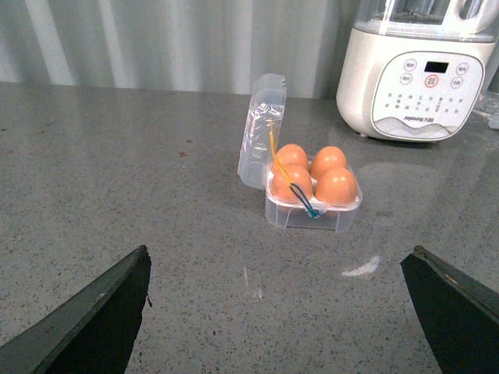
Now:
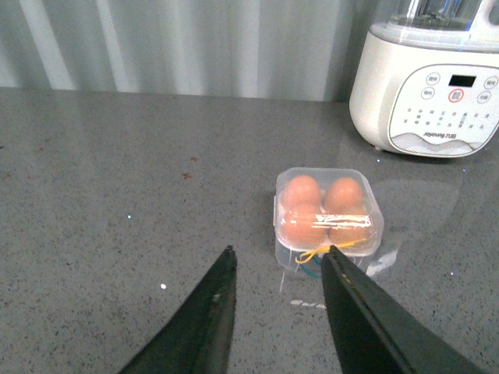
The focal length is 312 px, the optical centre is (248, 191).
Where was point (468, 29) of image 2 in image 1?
[441, 22]
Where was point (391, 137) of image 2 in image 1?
[374, 121]
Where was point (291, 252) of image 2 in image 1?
[278, 211]
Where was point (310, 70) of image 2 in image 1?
[300, 68]
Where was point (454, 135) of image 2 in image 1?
[432, 119]
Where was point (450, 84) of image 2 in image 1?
[425, 70]
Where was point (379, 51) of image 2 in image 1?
[362, 42]
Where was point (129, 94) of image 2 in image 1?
[127, 90]
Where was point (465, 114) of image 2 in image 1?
[440, 98]
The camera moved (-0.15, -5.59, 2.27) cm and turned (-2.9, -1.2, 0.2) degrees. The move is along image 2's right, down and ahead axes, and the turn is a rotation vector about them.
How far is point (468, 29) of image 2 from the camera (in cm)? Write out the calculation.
Same point in image 1: (441, 22)
Lens distortion: small
Corrected for the turn = (441, 22) rotated by (2.9, 1.2, -0.2) degrees = (455, -2)
Shift in y = -2 - 29 = -31 px
Pixels from centre = -2 - 191 = -193 px
Depth = (focal length * move down - pixels from centre * move ahead) / shift = (312 * (-5.59) - (-193) * 2.27) / (-31) = (-1744.08 - (-438.11)) / (-31) = -1305.97 / (-31) = 42.1 cm
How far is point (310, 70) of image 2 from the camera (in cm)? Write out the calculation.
Same point in image 1: (300, 68)
Lens distortion: small
Corrected for the turn = (300, 68) rotated by (2.9, 1.2, -0.2) degrees = (307, 49)
Shift in y = 49 - 70 = -21 px
Pixels from centre = 49 - 191 = -142 px
Depth = (focal length * move down - pixels from centre * move ahead) / shift = (312 * (-5.59) - (-142) * 2.27) / (-21) = (-1744.08 - (-322.34)) / (-21) = -1421.74 / (-21) = 67.7 cm
